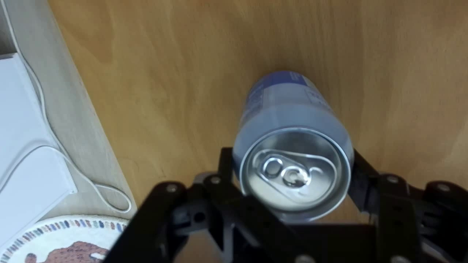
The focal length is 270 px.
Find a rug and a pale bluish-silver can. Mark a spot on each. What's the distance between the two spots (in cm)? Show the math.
Rug: pixel (84, 241), depth ≈ 105.2 cm
Pale bluish-silver can: pixel (292, 113), depth ≈ 14.4 cm
Gap across the image ≈ 76.6 cm
Depth gap = 105.2 − 14.4 = 90.8 cm
Distance = √(gap across the image² + depth gap²) = √(76.6² + 90.8²) = 118.8 cm
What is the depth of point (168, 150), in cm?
27.4
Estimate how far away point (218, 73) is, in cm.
23.9
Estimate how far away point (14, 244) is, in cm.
111.7
